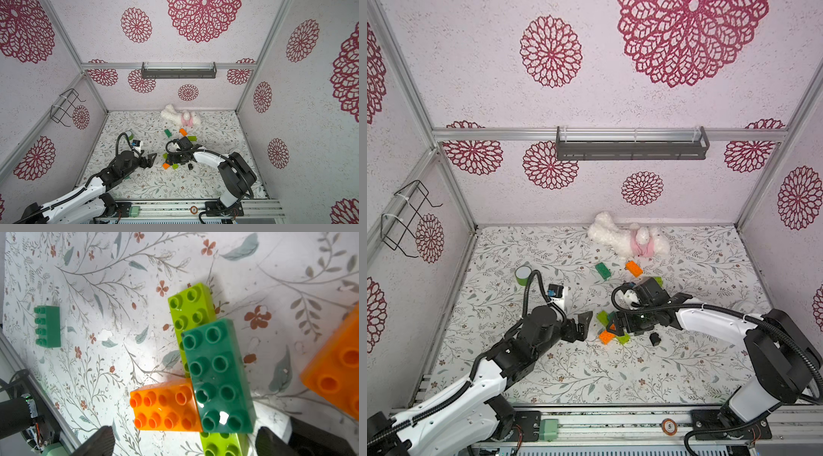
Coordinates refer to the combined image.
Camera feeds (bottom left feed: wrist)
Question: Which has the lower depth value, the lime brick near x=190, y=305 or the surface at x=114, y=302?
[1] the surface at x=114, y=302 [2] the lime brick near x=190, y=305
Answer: 2

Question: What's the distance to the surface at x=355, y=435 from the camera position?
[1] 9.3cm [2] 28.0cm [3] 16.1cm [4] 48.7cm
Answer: 1

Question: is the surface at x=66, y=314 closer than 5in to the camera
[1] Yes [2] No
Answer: 2

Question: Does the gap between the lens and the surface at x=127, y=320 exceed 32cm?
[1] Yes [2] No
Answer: 2

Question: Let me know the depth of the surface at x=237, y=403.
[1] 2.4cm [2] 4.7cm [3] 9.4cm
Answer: 3

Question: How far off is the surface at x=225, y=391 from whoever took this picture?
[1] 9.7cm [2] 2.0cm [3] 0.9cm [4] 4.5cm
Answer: 1

